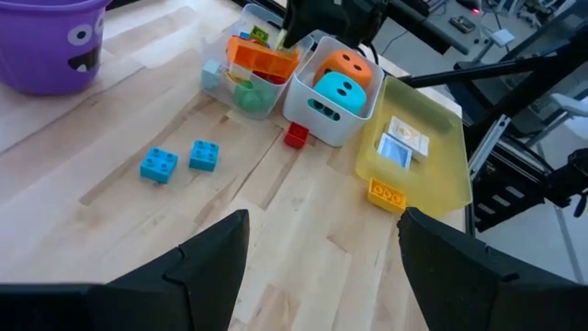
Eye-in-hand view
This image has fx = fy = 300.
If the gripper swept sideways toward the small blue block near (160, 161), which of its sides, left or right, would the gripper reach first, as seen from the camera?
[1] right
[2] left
1
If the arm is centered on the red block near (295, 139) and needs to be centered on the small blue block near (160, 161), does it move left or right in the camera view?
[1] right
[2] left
2
